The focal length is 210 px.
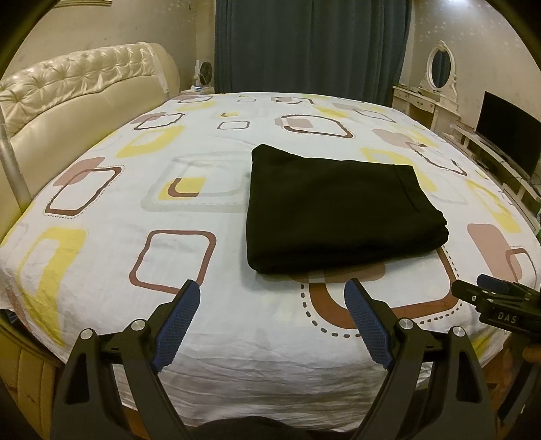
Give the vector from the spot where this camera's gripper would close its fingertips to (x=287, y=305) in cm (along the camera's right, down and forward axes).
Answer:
(1.6, 4.6, 7.0)

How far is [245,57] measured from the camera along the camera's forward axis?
83.18 inches

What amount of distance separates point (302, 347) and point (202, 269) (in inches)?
5.54

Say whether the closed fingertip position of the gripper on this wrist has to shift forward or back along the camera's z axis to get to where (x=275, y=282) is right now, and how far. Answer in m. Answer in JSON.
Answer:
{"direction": "forward", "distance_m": 0.090}

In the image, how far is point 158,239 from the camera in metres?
0.264

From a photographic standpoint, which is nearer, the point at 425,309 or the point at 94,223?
the point at 425,309

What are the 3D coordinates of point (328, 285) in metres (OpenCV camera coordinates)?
(0.062, 0.066, 0.219)

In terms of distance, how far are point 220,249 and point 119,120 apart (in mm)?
1090

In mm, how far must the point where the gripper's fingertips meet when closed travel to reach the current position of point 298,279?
100

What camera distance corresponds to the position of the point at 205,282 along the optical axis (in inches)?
8.56

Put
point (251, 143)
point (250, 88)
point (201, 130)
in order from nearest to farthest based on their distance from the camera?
1. point (251, 143)
2. point (201, 130)
3. point (250, 88)

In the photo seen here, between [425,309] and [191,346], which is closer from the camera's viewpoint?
[191,346]

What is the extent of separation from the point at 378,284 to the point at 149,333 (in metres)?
0.236

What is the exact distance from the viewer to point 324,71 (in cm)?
221.2

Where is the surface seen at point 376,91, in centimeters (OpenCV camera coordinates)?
(155.7, -202.4, 233.5)

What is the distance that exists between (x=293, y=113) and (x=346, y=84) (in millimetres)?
2370

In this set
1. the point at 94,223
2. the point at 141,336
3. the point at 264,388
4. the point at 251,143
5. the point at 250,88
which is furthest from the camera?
the point at 250,88

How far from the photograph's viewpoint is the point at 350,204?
0.848 feet

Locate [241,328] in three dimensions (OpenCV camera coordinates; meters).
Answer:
(-0.030, 0.099, 0.181)

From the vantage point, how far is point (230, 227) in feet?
0.926

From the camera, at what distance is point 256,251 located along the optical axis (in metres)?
0.202

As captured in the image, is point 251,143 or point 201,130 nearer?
point 251,143

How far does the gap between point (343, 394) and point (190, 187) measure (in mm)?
391

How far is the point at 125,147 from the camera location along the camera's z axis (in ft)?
1.829

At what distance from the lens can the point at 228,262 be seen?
239 millimetres

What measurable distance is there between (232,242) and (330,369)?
0.619 ft

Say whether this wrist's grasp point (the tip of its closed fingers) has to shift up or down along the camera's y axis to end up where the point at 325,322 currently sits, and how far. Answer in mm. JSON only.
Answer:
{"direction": "down", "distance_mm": 61}
